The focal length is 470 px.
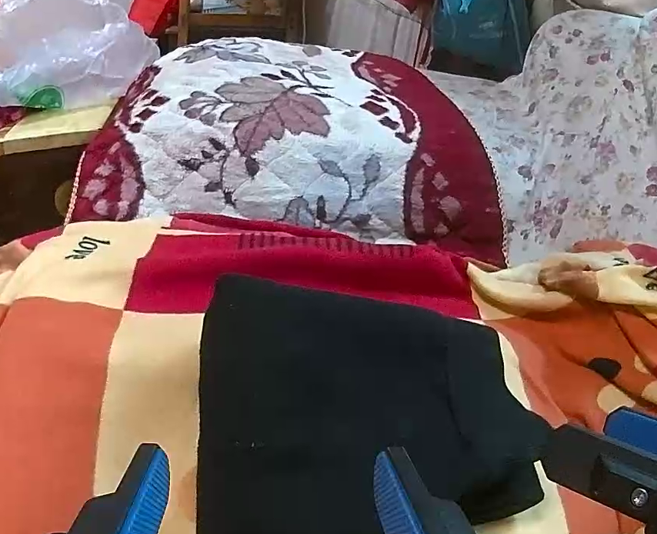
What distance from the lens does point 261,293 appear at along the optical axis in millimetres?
254

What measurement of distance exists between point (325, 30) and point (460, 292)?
52.17 inches

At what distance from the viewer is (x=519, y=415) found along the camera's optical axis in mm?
264

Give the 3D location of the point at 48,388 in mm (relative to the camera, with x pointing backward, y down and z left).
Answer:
(-253, 72, 176)

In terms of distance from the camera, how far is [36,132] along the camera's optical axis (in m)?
0.610

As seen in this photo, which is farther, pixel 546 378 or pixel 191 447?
pixel 546 378

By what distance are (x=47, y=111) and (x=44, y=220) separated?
0.189 meters

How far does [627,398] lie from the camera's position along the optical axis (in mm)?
349

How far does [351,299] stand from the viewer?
27.5cm

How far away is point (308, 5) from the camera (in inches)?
57.20

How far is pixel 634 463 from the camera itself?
0.357 feet

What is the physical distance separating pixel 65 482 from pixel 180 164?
36.5cm

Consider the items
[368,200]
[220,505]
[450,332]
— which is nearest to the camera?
[220,505]

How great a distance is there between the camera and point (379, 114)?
1.910 ft

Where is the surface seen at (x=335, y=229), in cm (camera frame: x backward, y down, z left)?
(-53.0, -4.2, -0.8)

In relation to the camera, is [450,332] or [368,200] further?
[368,200]

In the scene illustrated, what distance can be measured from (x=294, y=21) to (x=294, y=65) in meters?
0.917

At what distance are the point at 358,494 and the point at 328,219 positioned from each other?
1.160 feet

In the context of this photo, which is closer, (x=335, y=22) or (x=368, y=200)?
(x=368, y=200)

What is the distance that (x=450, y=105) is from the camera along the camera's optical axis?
65.3 cm

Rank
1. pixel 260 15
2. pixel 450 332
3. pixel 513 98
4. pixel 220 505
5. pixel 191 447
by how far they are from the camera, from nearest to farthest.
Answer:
1. pixel 220 505
2. pixel 191 447
3. pixel 450 332
4. pixel 513 98
5. pixel 260 15

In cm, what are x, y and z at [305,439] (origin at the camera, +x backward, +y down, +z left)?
(-21.8, 8.3, 1.0)

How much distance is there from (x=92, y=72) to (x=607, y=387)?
82.0 cm
